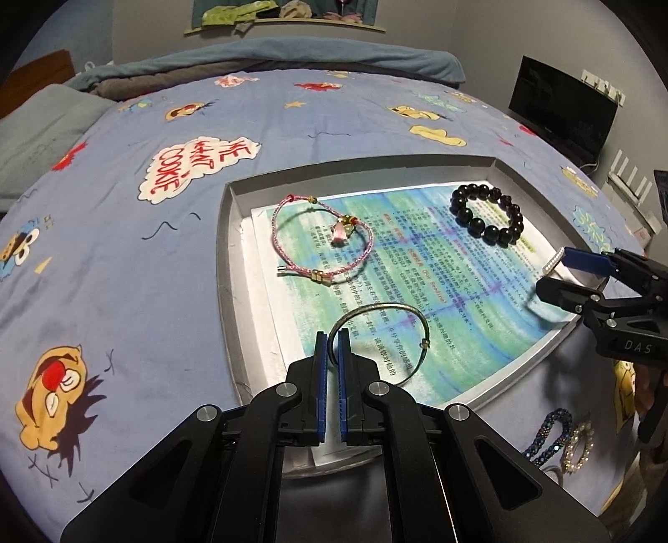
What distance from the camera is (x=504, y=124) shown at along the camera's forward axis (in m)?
0.562

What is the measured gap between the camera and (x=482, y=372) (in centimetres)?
12.3

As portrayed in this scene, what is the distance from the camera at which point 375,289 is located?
0.519ft

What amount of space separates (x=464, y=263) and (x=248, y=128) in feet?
1.126

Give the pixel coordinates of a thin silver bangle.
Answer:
[378, 305]

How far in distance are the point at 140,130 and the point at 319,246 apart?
49.1 centimetres

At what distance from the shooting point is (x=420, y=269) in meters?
0.171

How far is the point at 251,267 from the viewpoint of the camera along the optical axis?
16.4 cm

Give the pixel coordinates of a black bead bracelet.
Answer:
[476, 225]

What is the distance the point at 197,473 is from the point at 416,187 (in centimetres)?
26.2

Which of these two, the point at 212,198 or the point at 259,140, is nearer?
the point at 212,198

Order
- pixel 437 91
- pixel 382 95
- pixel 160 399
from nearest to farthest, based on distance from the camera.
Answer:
pixel 160 399, pixel 382 95, pixel 437 91

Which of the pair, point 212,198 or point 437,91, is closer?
point 212,198

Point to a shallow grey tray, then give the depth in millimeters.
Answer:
(223, 267), 130 millimeters

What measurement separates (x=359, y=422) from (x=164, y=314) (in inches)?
5.32

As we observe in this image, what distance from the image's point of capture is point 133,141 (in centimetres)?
30.8

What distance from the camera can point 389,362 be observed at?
12.8 centimetres

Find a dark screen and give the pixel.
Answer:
(563, 112)

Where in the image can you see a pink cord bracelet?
(342, 231)

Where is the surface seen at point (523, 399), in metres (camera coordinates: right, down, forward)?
(0.115, 0.075, 0.112)

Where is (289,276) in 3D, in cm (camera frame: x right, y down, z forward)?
(-2.8, 0.0, 16.1)

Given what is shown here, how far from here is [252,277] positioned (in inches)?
6.26
